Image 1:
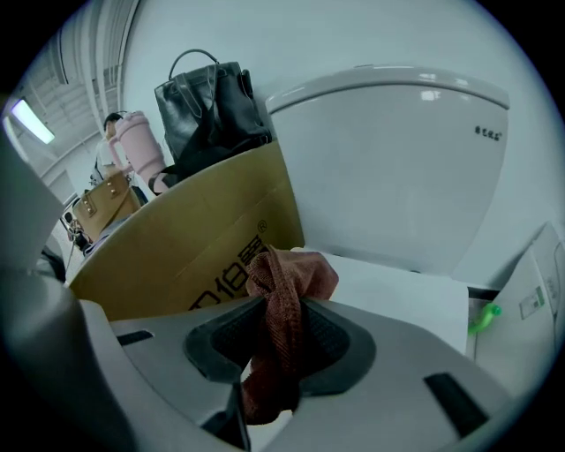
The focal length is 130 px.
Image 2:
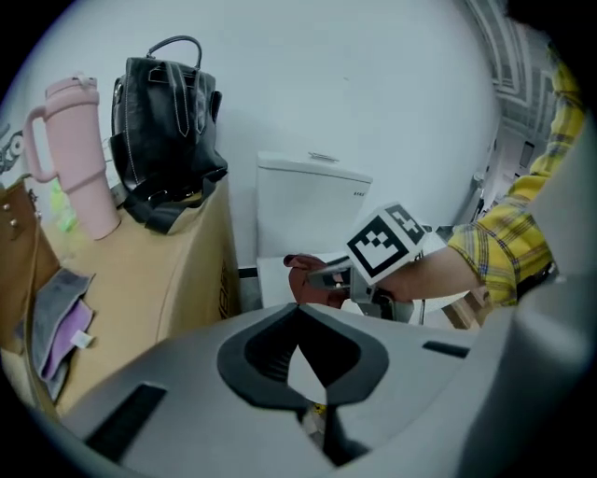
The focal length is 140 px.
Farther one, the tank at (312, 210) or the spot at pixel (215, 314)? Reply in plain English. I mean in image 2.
The tank at (312, 210) is the farther one.

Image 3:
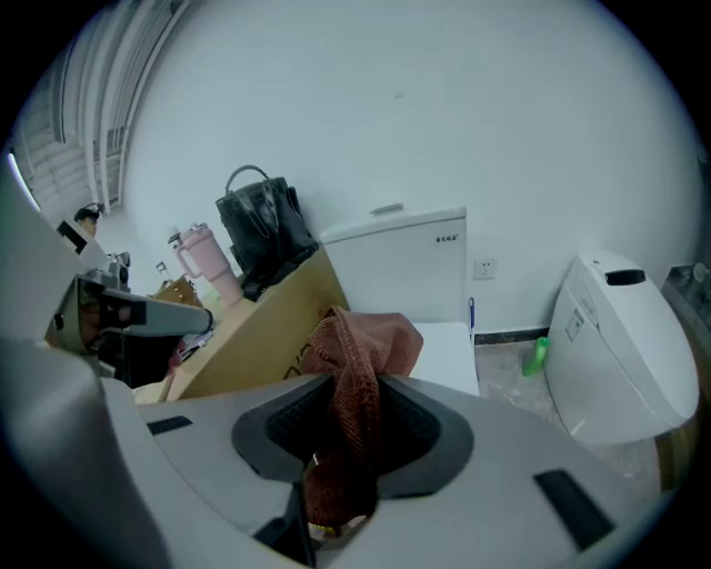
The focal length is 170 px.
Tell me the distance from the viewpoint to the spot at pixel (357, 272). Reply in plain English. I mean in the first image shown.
About 0.201 m from the camera.

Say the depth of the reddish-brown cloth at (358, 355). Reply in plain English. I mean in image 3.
Close to 0.097 m.

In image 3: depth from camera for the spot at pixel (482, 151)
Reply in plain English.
About 0.338 m.

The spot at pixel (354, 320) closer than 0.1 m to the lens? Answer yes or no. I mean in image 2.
Yes.

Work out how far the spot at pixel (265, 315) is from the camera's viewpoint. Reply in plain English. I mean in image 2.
It's about 0.087 m away.

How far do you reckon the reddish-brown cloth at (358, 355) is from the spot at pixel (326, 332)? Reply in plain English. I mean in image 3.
approx 0.031 m

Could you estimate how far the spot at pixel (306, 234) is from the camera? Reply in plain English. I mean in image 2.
Around 0.453 m.

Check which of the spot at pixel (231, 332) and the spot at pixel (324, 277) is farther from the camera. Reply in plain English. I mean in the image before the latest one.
The spot at pixel (324, 277), by depth.

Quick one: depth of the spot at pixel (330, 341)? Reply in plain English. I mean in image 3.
Approximately 0.113 m.

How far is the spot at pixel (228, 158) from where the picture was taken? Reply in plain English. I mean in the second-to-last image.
0.415 m.

